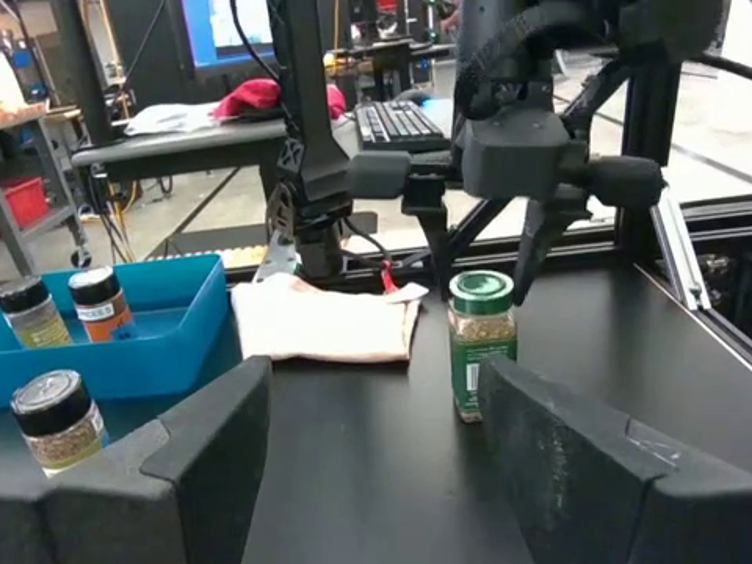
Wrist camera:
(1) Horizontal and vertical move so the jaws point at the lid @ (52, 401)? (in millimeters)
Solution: Left by 182 mm / down by 117 mm.
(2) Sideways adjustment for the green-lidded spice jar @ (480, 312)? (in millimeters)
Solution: Right by 90 mm.
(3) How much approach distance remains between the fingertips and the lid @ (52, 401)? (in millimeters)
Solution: About 170 mm.
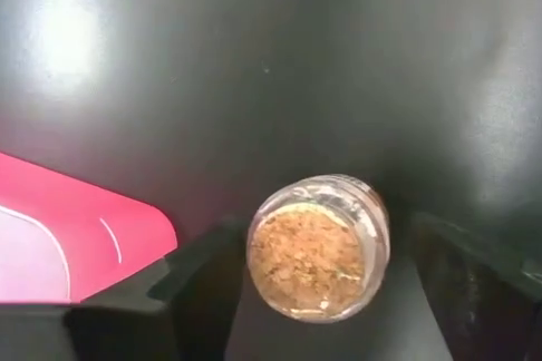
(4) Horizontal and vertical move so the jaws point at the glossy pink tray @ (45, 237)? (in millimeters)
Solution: Left by 89 mm / down by 5 mm.
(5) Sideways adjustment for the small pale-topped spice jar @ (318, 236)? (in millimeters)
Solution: Left by 5 mm.
